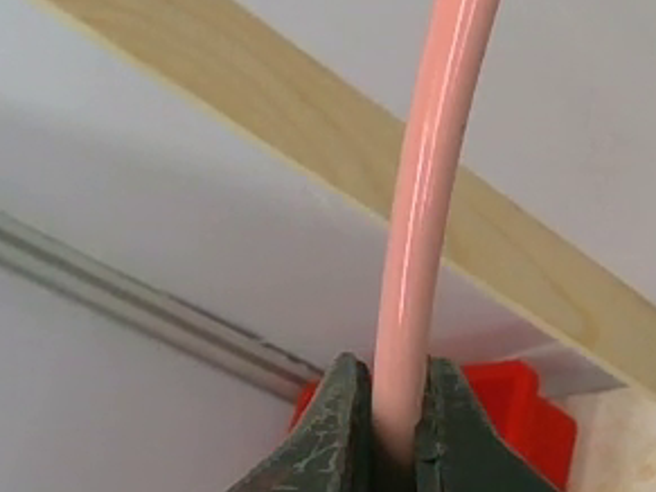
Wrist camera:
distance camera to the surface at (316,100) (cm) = 23.5
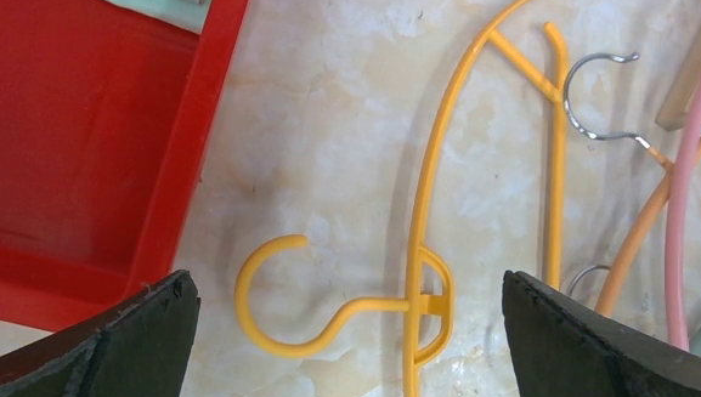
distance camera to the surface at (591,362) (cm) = 9.3
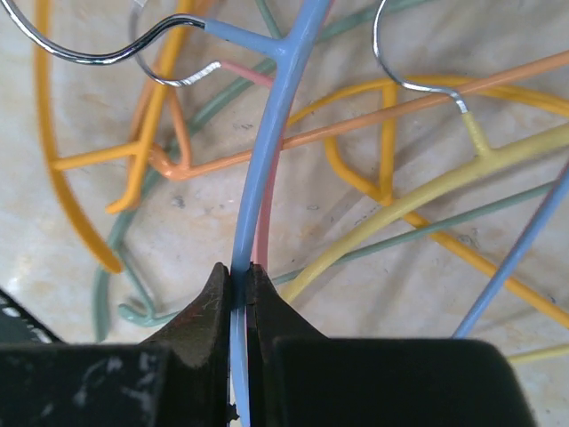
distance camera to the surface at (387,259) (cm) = 23.2
